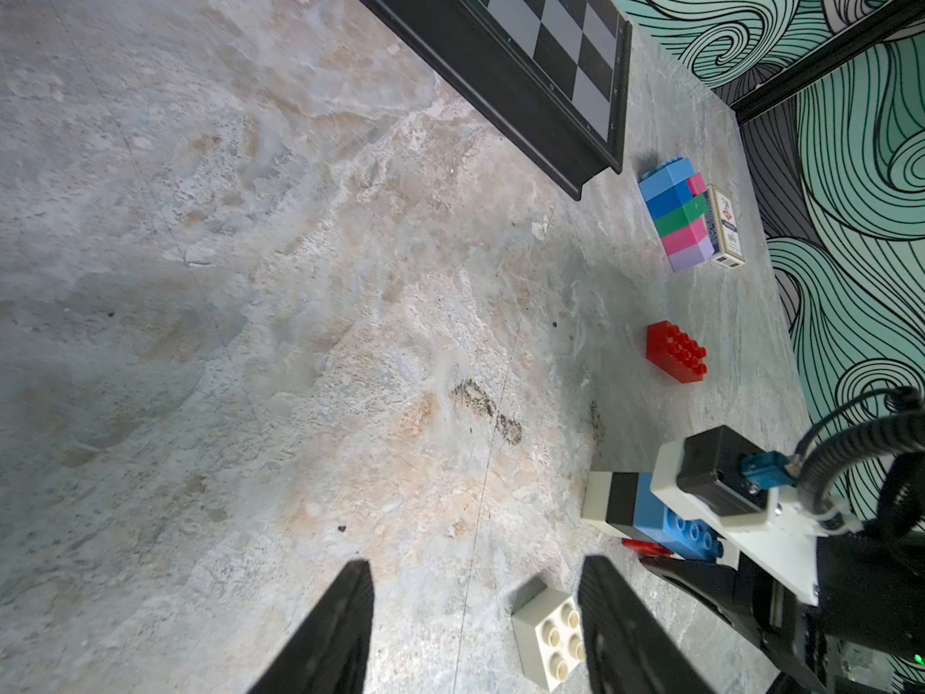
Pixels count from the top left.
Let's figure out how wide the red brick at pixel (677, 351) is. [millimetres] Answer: around 38 millimetres
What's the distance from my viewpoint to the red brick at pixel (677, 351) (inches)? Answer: around 13.6 inches
